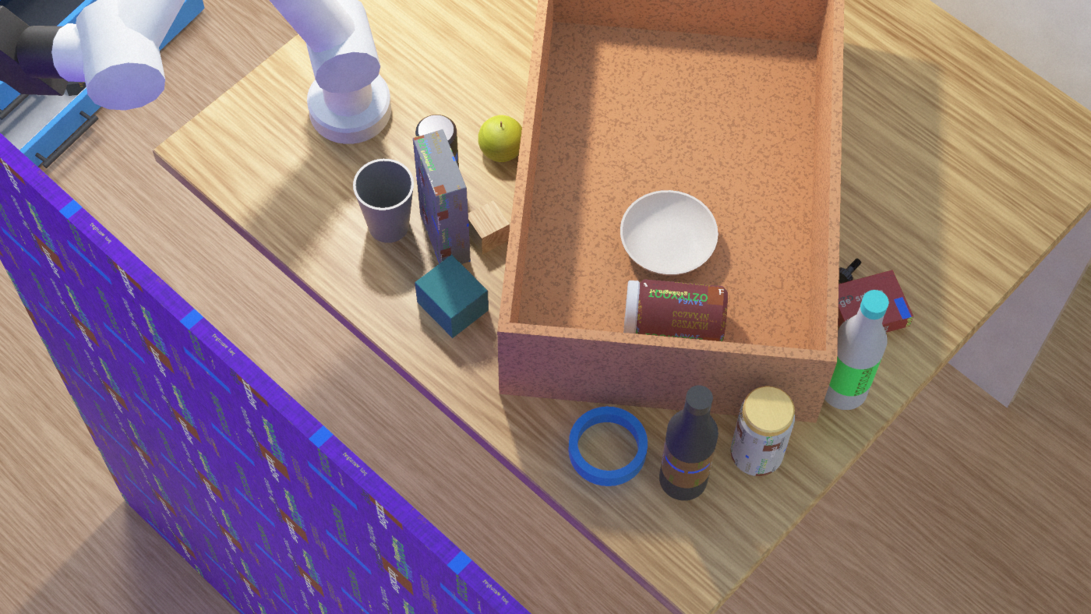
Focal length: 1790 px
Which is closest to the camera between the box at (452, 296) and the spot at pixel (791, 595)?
The box at (452, 296) is the nearer one.

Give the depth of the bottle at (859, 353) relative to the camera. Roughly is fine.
About 213 cm.

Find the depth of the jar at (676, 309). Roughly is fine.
Its depth is about 224 cm.

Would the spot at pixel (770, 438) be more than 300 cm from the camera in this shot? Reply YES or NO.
NO

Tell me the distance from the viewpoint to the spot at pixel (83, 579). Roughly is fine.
Looks like 300 cm.

